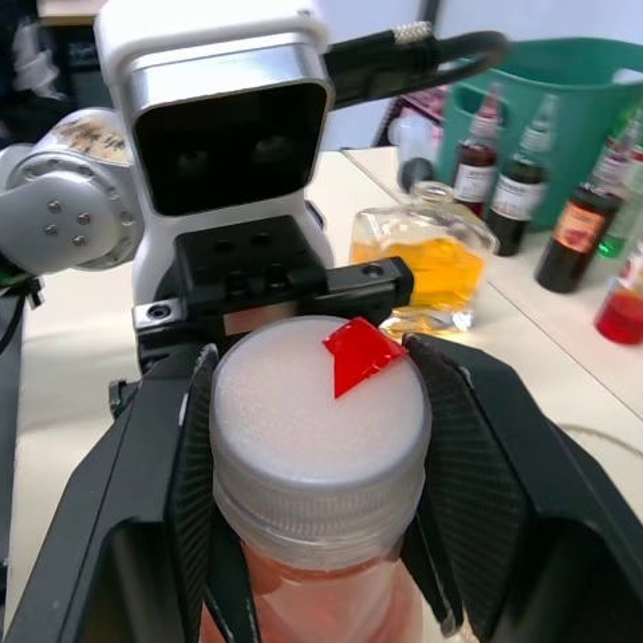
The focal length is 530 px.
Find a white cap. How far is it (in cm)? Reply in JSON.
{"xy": [319, 474], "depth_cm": 7.5}
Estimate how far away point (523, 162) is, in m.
0.45
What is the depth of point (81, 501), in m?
0.06
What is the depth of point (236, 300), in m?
0.13
